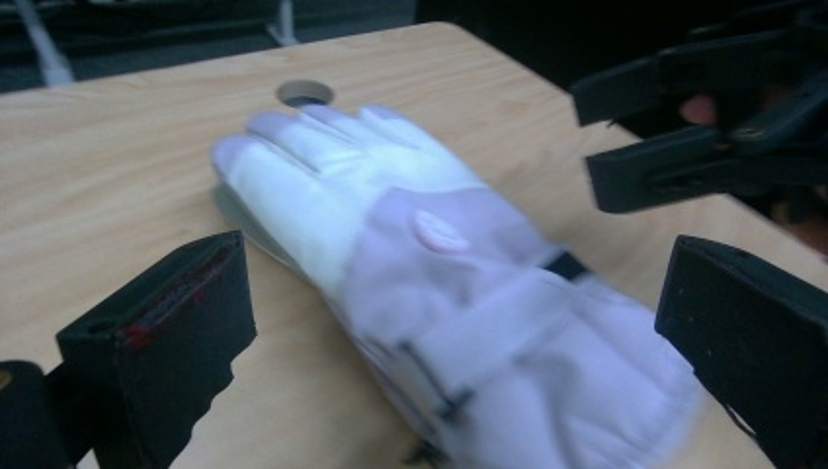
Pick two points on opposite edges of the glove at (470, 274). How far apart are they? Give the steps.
Actual size ≈ 10.2 cm
Edges: (369, 361), (530, 224)
Size in the image = √((530 − 369)² + (361 − 224)²) = 211 px
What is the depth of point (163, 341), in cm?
6.2
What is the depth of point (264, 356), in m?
0.209
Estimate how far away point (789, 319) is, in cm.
6.4
